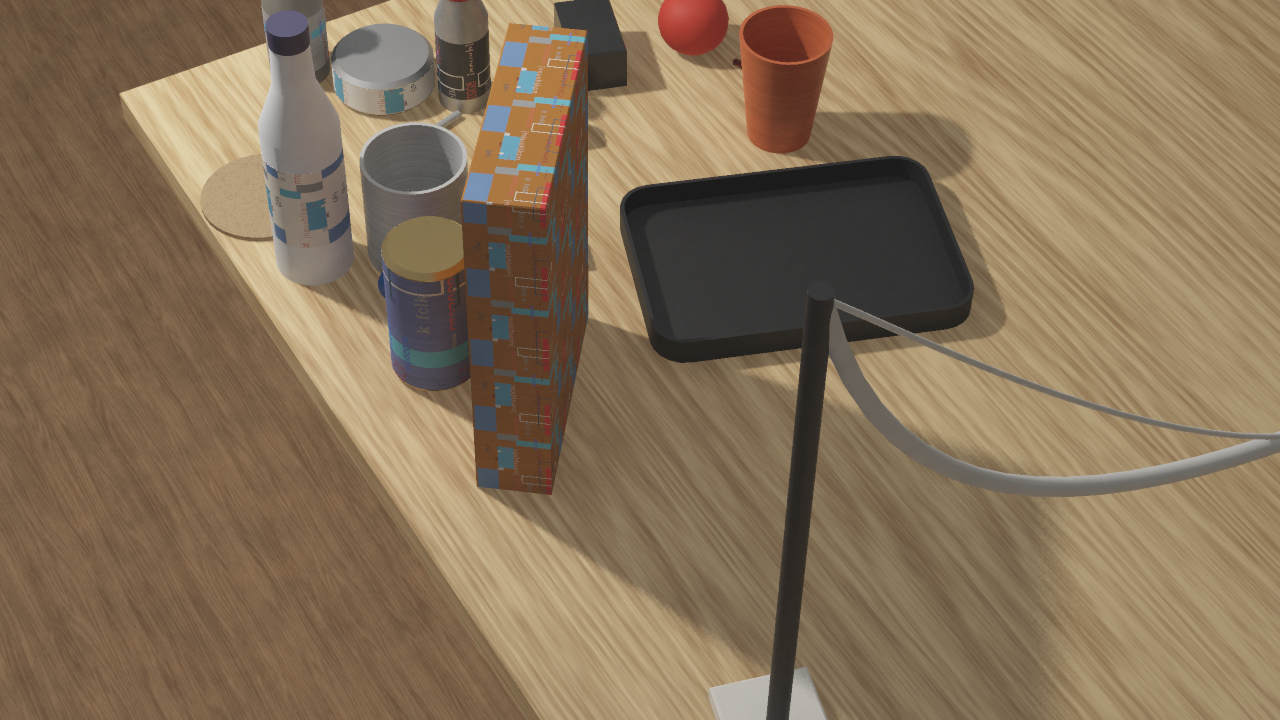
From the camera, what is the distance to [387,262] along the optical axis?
1628 millimetres

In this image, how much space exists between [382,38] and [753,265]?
383 millimetres

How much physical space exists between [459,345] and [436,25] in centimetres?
32.3

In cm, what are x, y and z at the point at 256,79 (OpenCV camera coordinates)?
(-32.2, -23.6, 194.5)

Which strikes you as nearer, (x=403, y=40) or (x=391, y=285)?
(x=391, y=285)

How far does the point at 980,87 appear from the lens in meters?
1.952

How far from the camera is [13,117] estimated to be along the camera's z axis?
10.648 ft

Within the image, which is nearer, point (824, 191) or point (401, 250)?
point (401, 250)

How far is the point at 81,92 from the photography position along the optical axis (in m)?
3.284

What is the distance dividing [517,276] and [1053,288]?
50.2cm

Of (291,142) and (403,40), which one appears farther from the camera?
(403,40)

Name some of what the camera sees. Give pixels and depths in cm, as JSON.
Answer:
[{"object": "box", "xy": [527, 256], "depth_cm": 146.9}, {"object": "cup", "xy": [783, 74], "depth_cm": 181.8}]

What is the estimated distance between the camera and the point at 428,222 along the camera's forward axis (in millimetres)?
1653

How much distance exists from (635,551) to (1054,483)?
34.3cm

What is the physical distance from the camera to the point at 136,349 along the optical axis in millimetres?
2945

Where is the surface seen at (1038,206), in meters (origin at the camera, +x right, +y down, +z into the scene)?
(0.319, -0.123, 1.853)

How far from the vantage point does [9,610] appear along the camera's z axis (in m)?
2.661

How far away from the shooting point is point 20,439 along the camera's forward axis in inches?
111.74
